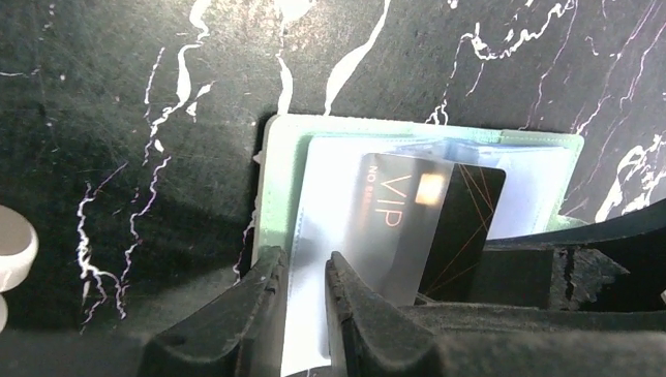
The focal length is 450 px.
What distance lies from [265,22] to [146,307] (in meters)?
0.10

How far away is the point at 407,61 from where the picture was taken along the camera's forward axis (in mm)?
156

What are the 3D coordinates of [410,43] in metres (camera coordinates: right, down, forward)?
(0.026, -0.049, 0.154)

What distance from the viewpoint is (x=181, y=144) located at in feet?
0.42

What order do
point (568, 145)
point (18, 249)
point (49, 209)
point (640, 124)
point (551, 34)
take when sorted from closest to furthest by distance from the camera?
point (18, 249) → point (49, 209) → point (551, 34) → point (568, 145) → point (640, 124)

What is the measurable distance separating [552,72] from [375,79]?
0.09 meters

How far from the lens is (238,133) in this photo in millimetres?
135

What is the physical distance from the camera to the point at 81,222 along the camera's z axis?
120mm

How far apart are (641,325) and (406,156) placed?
8.7cm

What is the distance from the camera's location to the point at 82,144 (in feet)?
0.37

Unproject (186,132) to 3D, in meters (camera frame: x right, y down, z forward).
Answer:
(-0.042, -0.016, 0.127)

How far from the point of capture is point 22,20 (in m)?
0.10

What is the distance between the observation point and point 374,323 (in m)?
0.09

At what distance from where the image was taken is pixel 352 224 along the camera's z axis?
0.17 m

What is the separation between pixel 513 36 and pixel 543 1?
0.059 feet

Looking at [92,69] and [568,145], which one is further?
[568,145]

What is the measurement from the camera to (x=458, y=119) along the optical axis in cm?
17.7

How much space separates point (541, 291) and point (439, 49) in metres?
0.10

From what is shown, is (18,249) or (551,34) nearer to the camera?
(18,249)

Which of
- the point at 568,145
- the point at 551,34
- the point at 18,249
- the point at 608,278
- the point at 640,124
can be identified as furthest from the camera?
the point at 640,124

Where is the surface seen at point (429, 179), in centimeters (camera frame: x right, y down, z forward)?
(3.7, -0.3, 17.3)

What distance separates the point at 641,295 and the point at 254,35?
0.16 meters

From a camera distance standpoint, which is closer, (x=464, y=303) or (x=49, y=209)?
(x=49, y=209)
